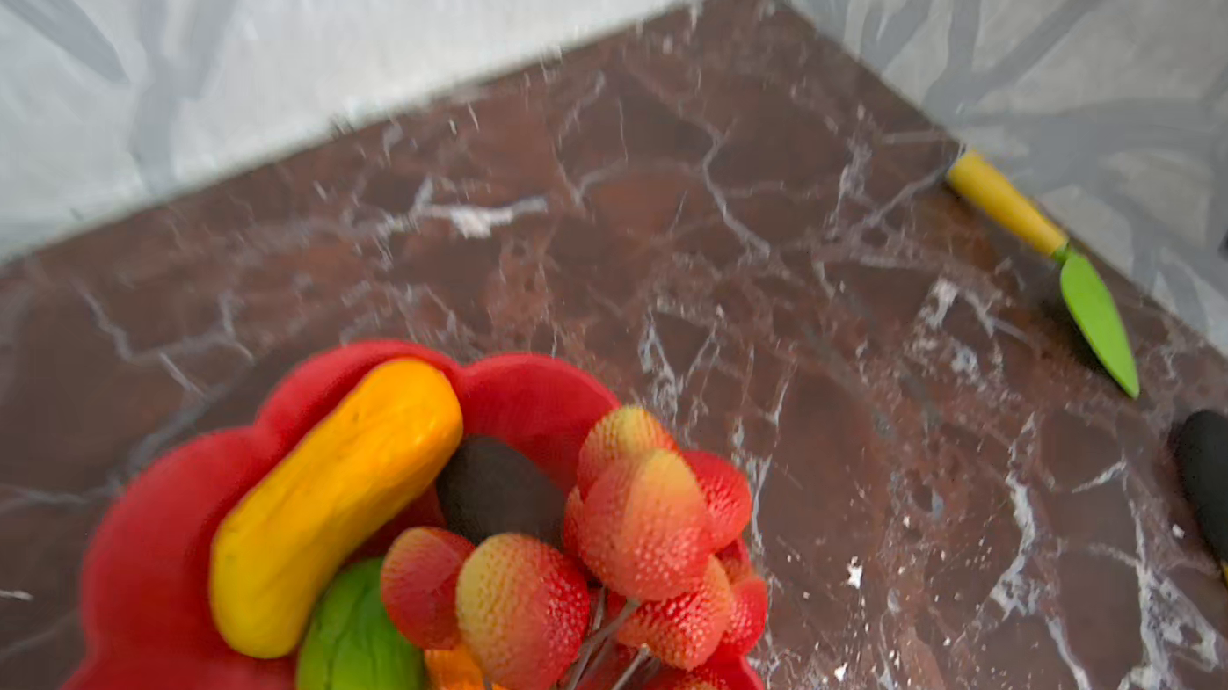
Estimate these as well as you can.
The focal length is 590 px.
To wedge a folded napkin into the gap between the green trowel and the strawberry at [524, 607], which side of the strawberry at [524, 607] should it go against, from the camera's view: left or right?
Right
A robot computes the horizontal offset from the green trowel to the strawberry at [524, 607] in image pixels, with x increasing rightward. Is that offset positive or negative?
Negative
